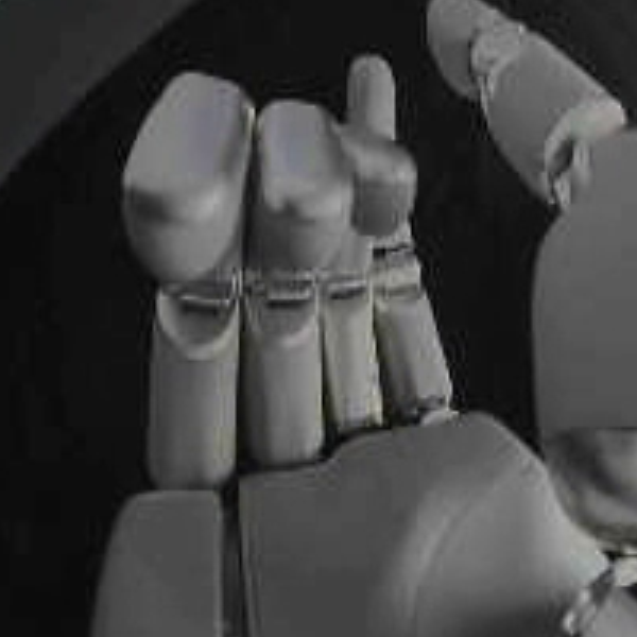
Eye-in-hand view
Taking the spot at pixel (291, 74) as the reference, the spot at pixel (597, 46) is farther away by 27.4 cm.
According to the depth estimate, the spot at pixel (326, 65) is 59.6 cm from the camera.
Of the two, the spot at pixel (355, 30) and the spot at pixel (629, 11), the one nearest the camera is the spot at pixel (355, 30).
